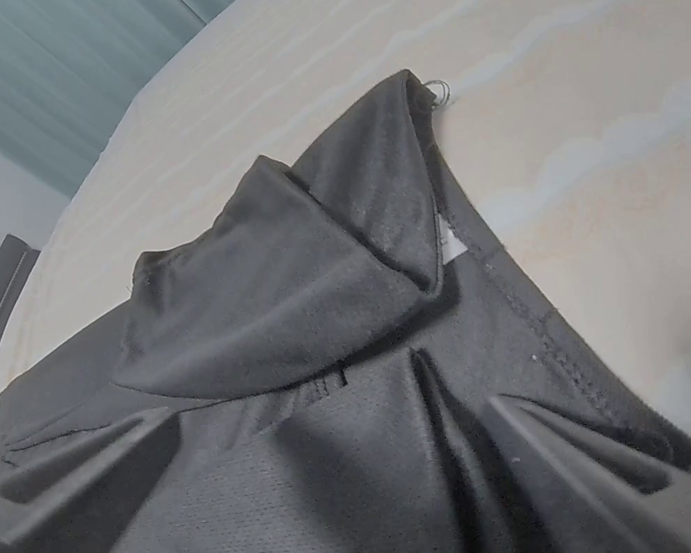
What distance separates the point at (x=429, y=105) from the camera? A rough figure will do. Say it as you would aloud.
Fifteen centimetres
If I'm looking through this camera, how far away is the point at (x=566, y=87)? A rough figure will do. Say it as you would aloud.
Twelve centimetres
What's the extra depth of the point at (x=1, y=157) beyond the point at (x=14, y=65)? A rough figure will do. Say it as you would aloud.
Forty-one centimetres
